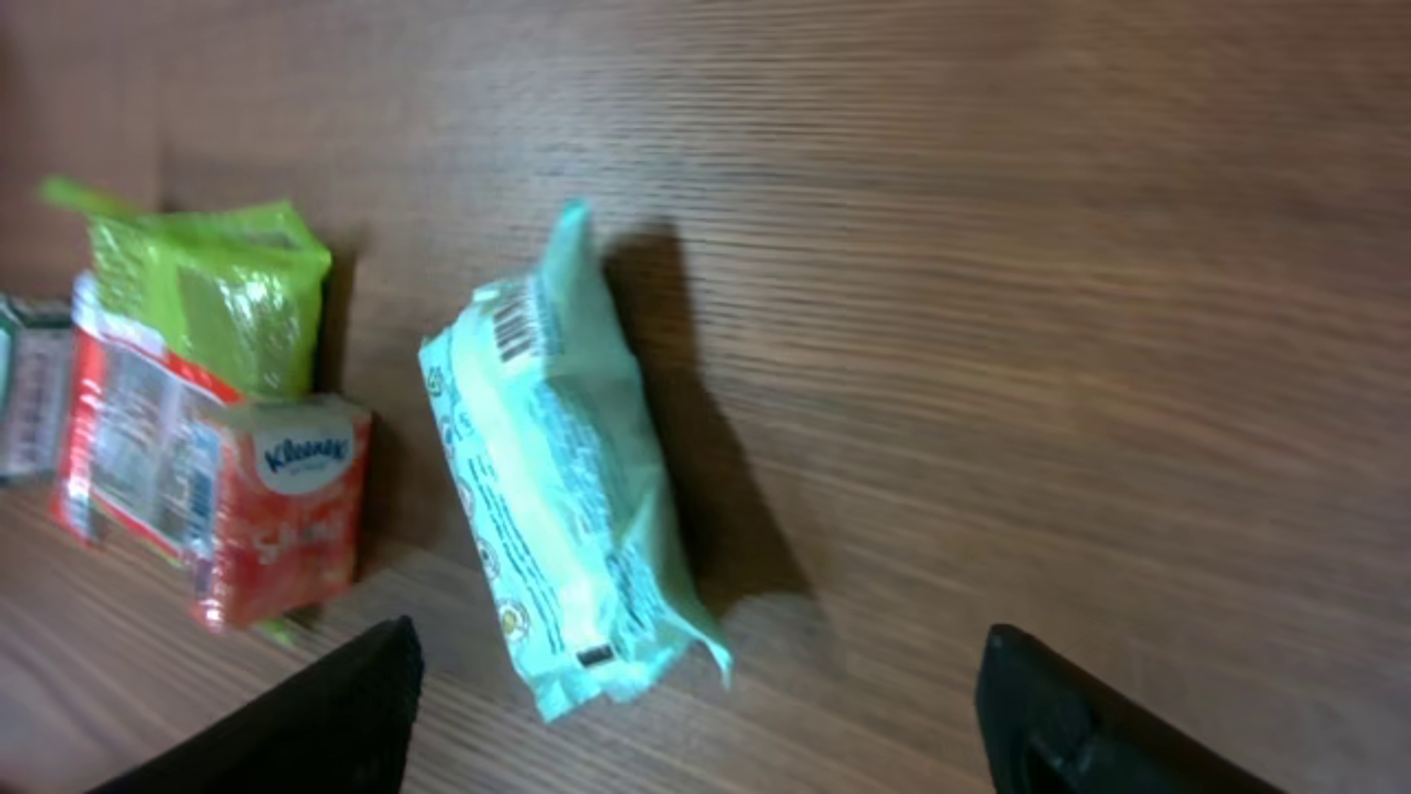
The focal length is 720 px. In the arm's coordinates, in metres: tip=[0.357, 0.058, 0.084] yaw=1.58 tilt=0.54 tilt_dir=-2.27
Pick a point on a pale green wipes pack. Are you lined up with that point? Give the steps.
Pale green wipes pack: pixel (532, 373)
Going straight down, the gripper lands at: (858, 502)
Gap right in the image ≈ -0.074 m
Gap up in the image ≈ 0.033 m
Image right, in the arm's axes = (cos(yaw), sin(yaw)) = (cos(1.58), sin(1.58)) = (-0.009, 1.000)
Image up, in the arm's axes = (-sin(yaw), cos(yaw)) = (-1.000, -0.009)
Move = gap right * image right + gap up * image up = -0.074 * (-0.009, 1.000) + 0.033 * (-1.000, -0.009) = (-0.032, -0.074) m
Target = tip + move = (0.357, 0.058) + (-0.032, -0.074) = (0.325, -0.016) m
Length of the move = sqrt((-0.032)^2 + (-0.074)^2) = 0.081 m
Lined up (within 0.02 m)? 0.081 >= 0.02, so no
